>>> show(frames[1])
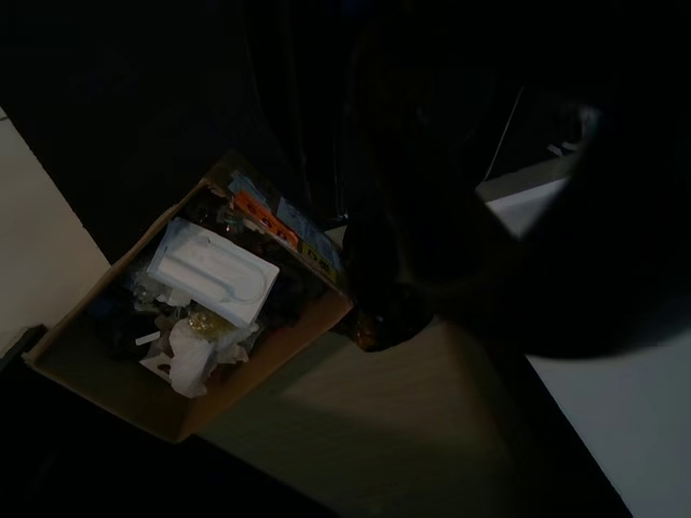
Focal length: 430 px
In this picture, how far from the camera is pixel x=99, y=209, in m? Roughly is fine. Its depth is about 0.68 m.
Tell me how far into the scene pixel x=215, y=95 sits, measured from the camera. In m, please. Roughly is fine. I'd estimate 0.62 m.
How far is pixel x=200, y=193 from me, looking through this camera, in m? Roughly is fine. 0.60 m.
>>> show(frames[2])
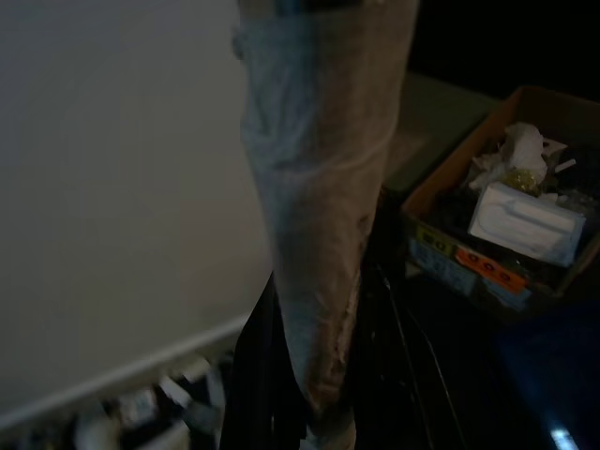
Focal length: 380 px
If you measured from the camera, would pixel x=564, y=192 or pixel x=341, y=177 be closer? The nearer one is pixel x=341, y=177.
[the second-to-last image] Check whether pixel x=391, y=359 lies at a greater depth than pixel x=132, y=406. Yes.
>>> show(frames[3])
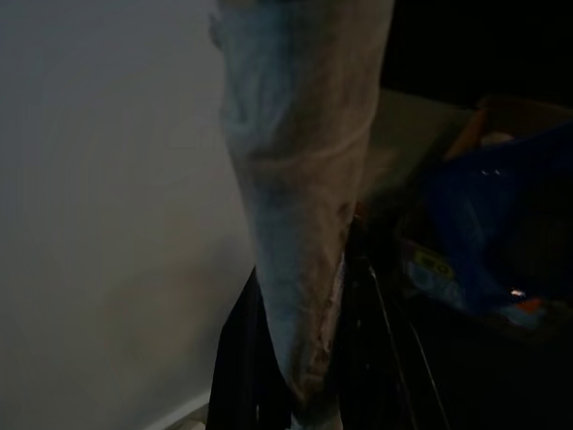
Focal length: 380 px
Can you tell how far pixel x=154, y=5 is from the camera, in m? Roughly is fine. Close to 0.21 m.
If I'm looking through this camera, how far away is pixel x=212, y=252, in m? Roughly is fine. Depth: 0.37 m.
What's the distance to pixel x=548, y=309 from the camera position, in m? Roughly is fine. The camera is 0.55 m from pixel x=548, y=309.
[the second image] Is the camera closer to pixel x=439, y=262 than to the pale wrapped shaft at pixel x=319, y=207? No.
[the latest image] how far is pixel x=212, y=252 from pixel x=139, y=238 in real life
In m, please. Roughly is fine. Looks like 0.08 m.
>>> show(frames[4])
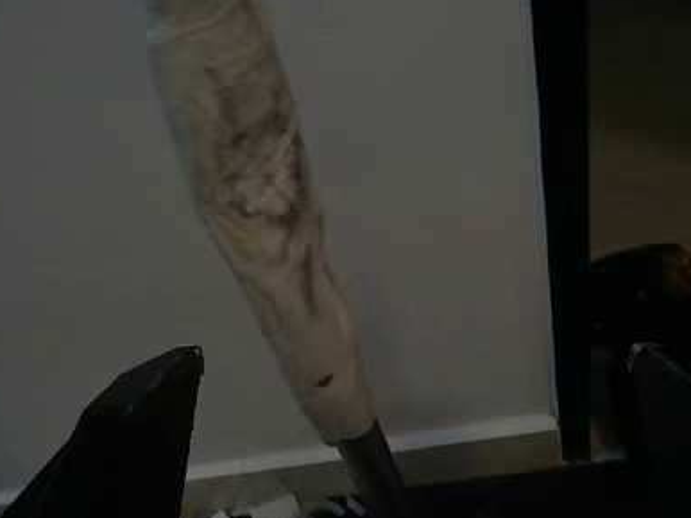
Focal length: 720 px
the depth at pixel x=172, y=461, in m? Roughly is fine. I'd estimate 0.09 m.
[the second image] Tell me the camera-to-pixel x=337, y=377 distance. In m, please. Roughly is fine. Depth: 0.07 m.
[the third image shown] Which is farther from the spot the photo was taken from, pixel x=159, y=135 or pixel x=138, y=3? Pixel x=159, y=135 is further away.
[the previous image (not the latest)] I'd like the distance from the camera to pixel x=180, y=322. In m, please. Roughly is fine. Close to 0.43 m.
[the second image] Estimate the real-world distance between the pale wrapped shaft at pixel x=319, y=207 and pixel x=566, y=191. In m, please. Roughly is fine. 0.82 m
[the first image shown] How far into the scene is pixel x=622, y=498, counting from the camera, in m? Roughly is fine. 0.27 m or so.
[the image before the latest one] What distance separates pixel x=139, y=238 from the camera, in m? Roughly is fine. Its depth is about 0.32 m.
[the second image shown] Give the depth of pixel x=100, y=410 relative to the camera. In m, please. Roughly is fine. Close to 0.68 m.
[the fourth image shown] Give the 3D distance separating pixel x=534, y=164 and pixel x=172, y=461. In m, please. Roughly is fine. I get 0.43 m.
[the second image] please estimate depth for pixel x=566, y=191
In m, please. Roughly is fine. Looks like 0.70 m.
